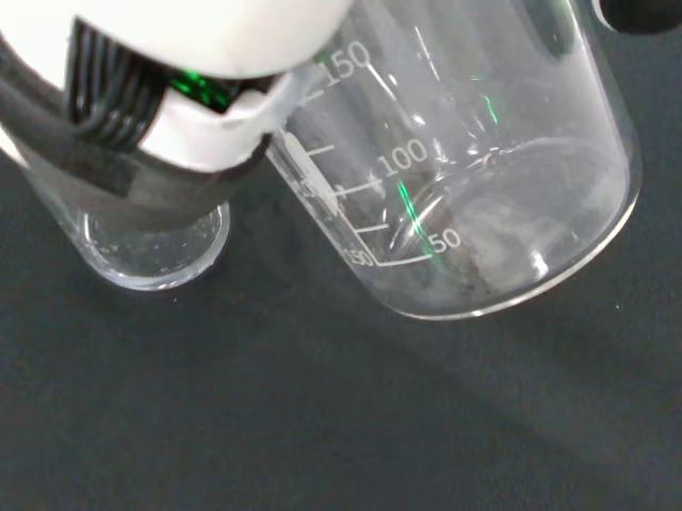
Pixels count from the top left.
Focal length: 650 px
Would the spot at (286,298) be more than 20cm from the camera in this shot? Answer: yes
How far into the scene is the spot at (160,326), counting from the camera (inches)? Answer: roughly 10.8in
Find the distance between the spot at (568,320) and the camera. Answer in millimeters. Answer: roughly 292mm
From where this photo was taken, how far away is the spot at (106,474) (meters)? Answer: roughly 0.249m
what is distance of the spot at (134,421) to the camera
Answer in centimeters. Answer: roughly 25.8cm
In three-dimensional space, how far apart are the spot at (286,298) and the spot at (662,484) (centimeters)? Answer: roughly 17.2cm
